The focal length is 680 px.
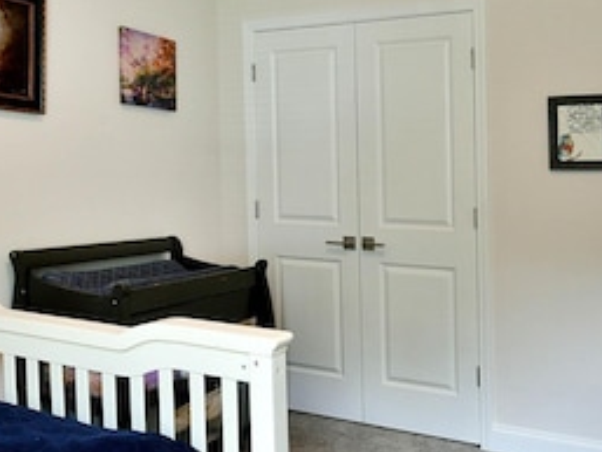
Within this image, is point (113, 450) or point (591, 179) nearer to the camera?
point (113, 450)

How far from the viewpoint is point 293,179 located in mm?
3508

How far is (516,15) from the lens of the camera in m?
2.93

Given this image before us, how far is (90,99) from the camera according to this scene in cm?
278

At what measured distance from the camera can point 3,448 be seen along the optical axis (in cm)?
142

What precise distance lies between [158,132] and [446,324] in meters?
1.61

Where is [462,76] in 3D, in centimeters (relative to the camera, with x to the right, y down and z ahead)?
(73, -68, 306)

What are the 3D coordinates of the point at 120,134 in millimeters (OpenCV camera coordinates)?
(-779, -400, 2946)

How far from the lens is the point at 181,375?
97.4 inches

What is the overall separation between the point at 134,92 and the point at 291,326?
1443 millimetres

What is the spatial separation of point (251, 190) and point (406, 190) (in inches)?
33.4

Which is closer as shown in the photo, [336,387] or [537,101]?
[537,101]

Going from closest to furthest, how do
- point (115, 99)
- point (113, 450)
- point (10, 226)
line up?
point (113, 450) → point (10, 226) → point (115, 99)

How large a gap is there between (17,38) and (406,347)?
2.16m

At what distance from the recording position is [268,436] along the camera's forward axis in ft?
4.80

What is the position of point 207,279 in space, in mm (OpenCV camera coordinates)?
(-356, 199, 2616)

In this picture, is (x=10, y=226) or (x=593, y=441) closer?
(x=10, y=226)

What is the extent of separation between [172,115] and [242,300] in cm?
100

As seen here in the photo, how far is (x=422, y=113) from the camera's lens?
3.16 metres

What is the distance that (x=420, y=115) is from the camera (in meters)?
3.17

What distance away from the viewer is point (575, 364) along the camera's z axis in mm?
2933

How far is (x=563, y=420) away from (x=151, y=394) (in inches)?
69.2

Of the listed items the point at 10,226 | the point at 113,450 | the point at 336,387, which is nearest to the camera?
the point at 113,450
